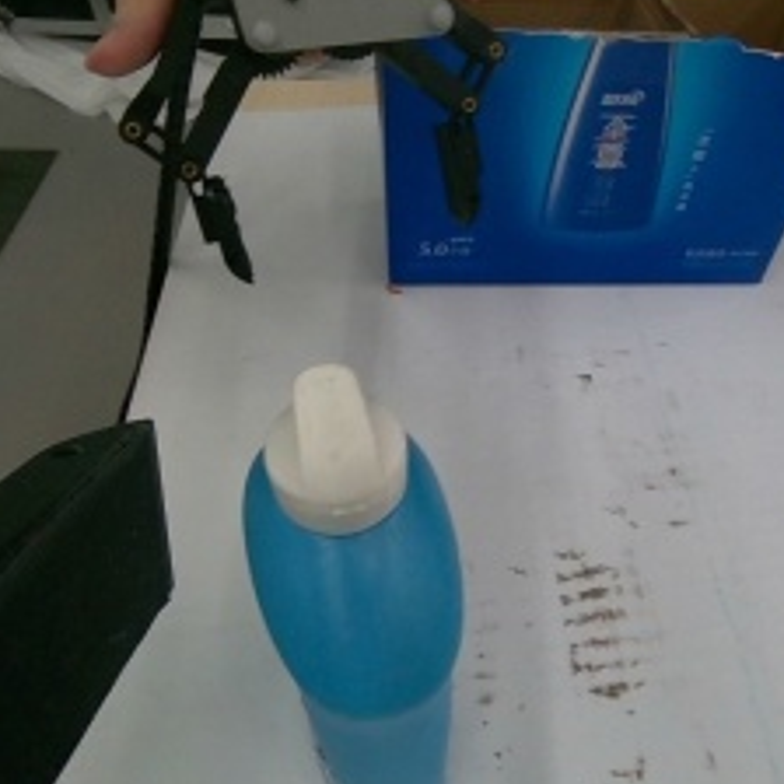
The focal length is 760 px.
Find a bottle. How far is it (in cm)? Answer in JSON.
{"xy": [358, 617], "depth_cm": 17.8}
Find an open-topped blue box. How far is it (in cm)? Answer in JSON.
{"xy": [621, 152], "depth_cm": 41.6}
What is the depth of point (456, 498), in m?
0.39
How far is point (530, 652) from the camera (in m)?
0.34
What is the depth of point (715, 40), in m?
0.37
